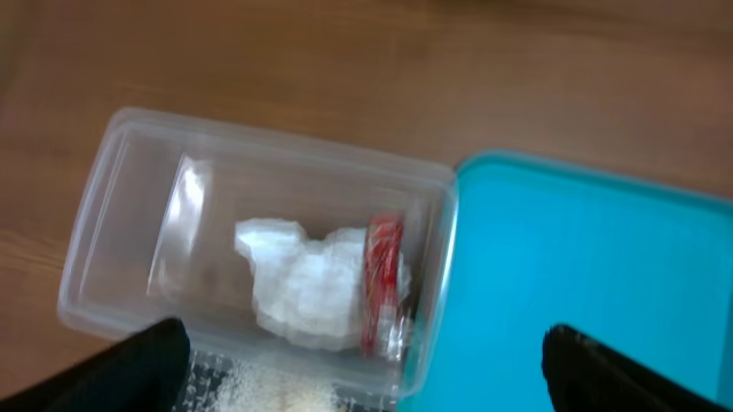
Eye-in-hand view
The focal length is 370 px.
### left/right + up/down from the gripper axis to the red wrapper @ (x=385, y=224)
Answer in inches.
The gripper should go 1 inch right and 4 inches down.

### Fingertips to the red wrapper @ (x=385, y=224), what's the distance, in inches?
11 inches in a straight line.

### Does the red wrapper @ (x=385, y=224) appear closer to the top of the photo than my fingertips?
Yes.

